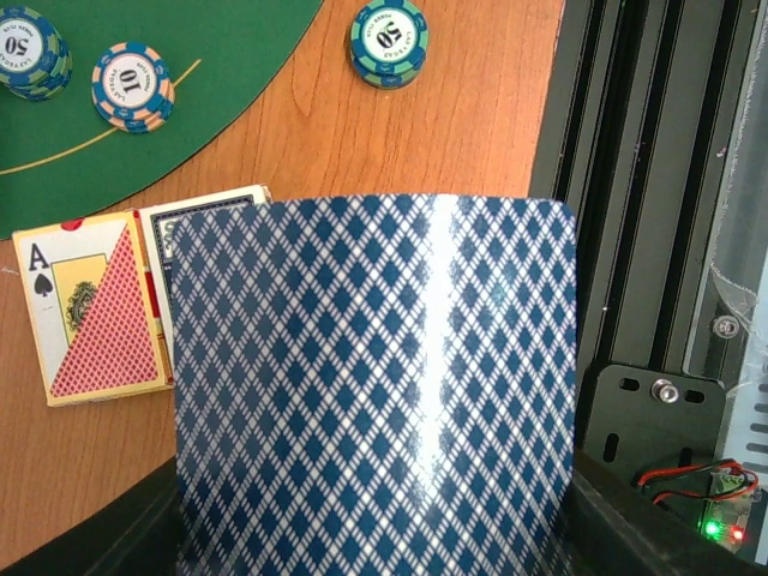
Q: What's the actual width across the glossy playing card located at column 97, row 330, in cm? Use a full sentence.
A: Measured across, the glossy playing card located at column 97, row 330 comes to 6 centimetres.
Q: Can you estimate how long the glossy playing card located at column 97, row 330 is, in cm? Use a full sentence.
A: The estimated length of the glossy playing card located at column 97, row 330 is 9 centimetres.
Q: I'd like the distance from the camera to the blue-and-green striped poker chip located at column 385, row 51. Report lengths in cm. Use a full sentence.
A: Seen from the camera, the blue-and-green striped poker chip located at column 385, row 51 lies at a depth of 24 centimetres.
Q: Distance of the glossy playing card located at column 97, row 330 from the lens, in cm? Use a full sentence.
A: In this image, the depth of the glossy playing card located at column 97, row 330 is roughly 24 centimetres.
